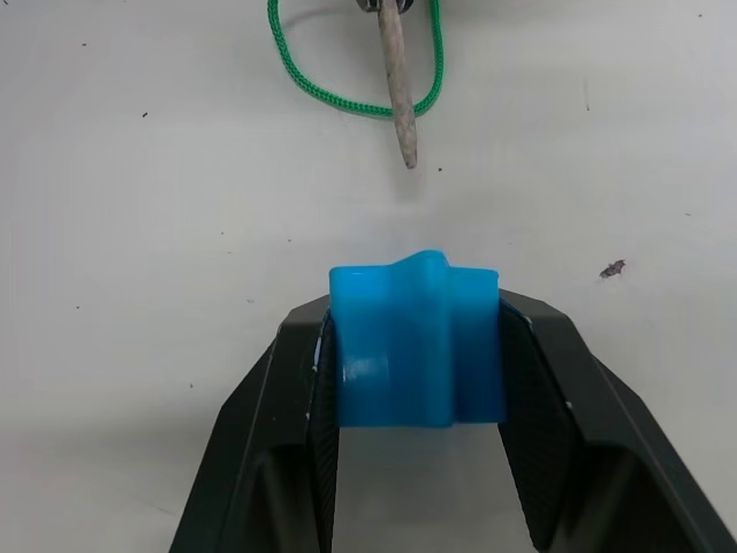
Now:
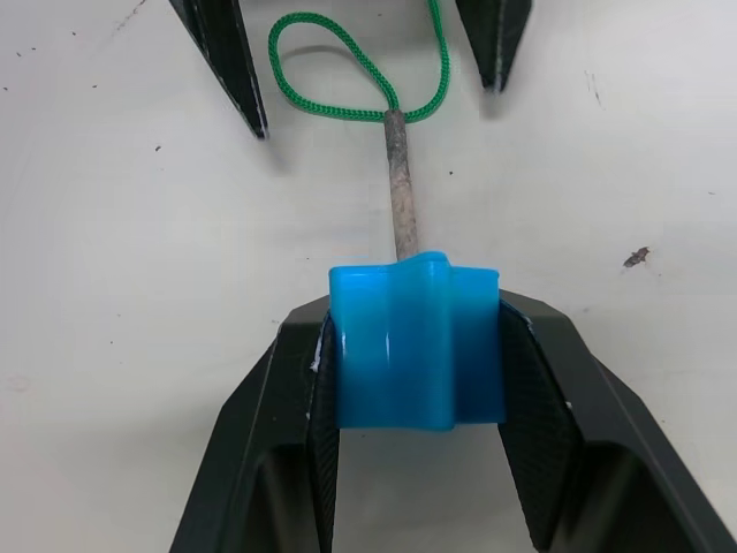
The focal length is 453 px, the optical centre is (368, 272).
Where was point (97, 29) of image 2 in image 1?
out of view
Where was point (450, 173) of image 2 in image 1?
[439, 170]
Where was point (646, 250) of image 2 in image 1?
[622, 263]
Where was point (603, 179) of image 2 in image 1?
[588, 190]
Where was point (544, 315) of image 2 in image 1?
on the gripper
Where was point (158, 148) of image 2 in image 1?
[148, 120]
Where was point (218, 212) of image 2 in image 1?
[205, 190]
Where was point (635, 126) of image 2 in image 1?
[621, 141]
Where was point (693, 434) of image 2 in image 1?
hidden
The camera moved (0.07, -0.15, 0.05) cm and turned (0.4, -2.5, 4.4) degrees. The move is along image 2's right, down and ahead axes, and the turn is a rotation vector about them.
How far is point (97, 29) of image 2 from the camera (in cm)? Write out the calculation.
Same point in image 1: out of view, so can't triangulate
Depth by eye ≈ 13.0 cm
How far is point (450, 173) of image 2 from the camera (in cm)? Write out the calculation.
Same point in image 1: (439, 170)
Lens distortion: small
Without the rotation = (439, 170) rotated by (-0.4, 2.5, -4.4) degrees = (451, 167)
Shift in y = 167 - 173 = -6 px, too small to triangulate
Depth by eye ≈ 11.1 cm
